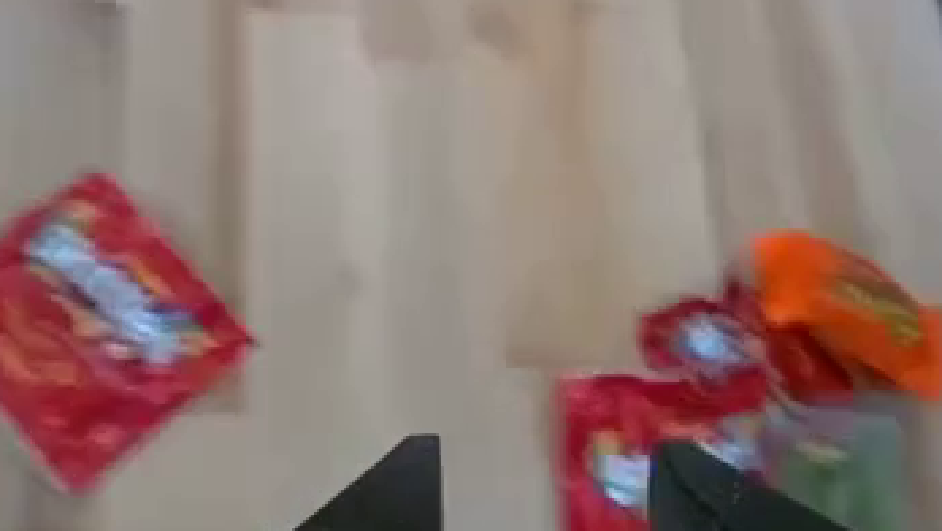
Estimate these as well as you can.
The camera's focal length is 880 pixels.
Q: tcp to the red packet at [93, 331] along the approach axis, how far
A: 15.9 cm.
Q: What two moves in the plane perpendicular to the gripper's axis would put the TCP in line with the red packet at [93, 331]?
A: Left: 12.9 cm; down: 4.1 cm.
